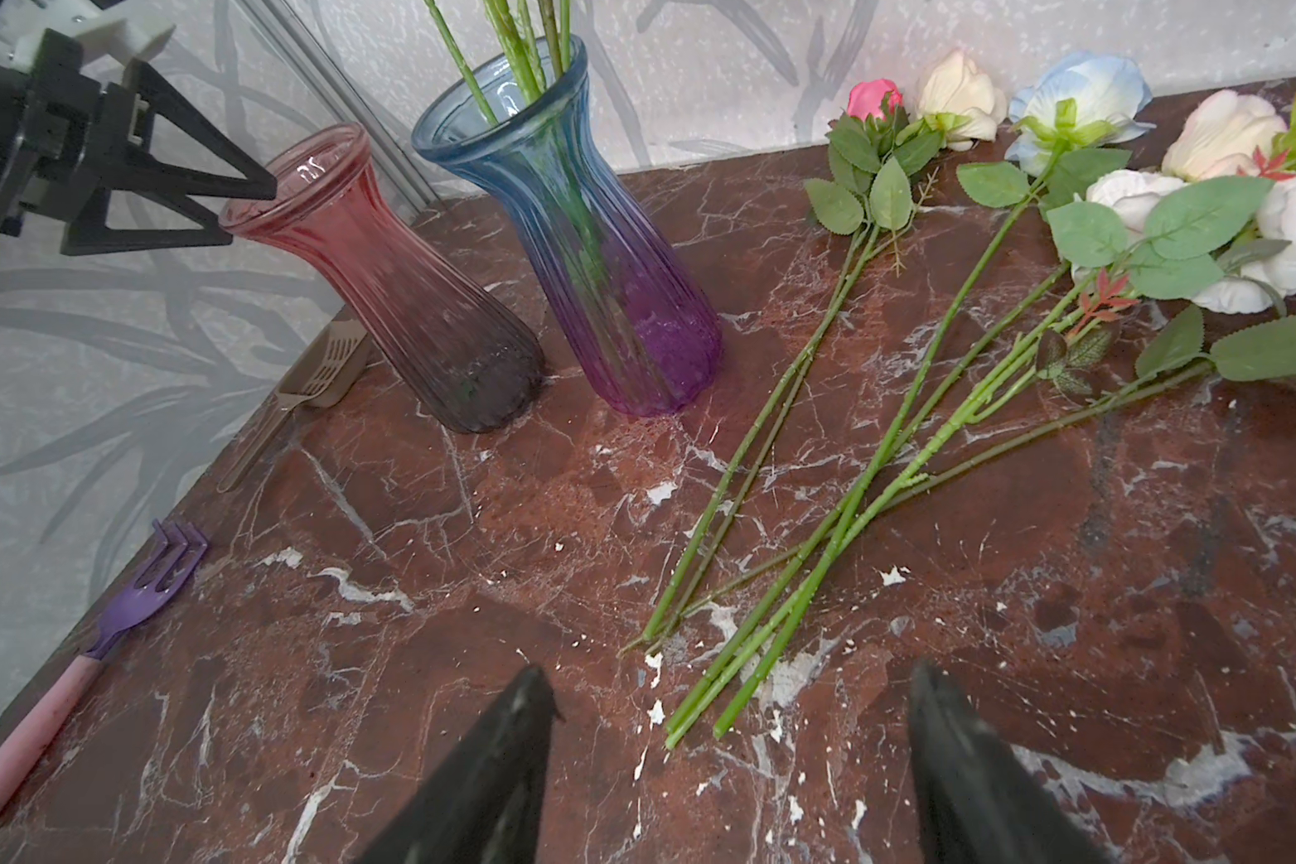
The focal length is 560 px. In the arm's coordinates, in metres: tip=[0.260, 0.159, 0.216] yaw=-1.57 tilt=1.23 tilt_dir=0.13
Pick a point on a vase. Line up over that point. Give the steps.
Vase: at (456, 344)
Going straight down, the gripper lands at: (883, 823)
Gap right in the picture ≈ -0.250 m
Gap up in the picture ≈ 0.272 m
Picture right, in the arm's axes = (cos(yaw), sin(yaw)) = (cos(-1.57), sin(-1.57)) = (0.001, -1.000)
Picture up, in the arm's axes = (-sin(yaw), cos(yaw)) = (1.000, 0.001)
Move = gap right × picture right + gap up × picture up = -0.250 × (0.001, -1.000) + 0.272 × (1.000, 0.001) = (0.272, 0.250) m
Target = tip + move = (0.260, 0.159) + (0.272, 0.250) = (0.532, 0.409) m
Length of the move = √(0.272² + 0.250²) = 0.369 m
Already lined up (within 0.02 m)? 0.369 ≥ 0.02, so no
